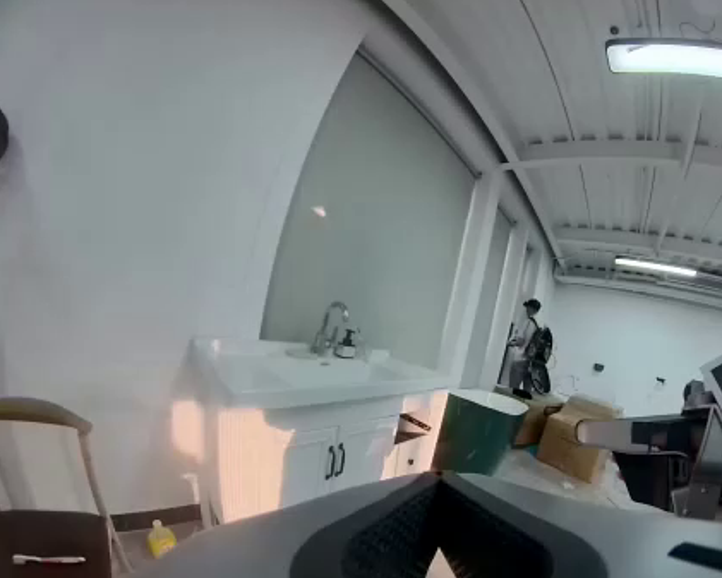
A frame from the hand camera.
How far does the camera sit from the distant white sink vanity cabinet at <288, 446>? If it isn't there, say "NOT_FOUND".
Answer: 645 mm
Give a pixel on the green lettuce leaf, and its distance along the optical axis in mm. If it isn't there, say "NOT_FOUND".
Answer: NOT_FOUND
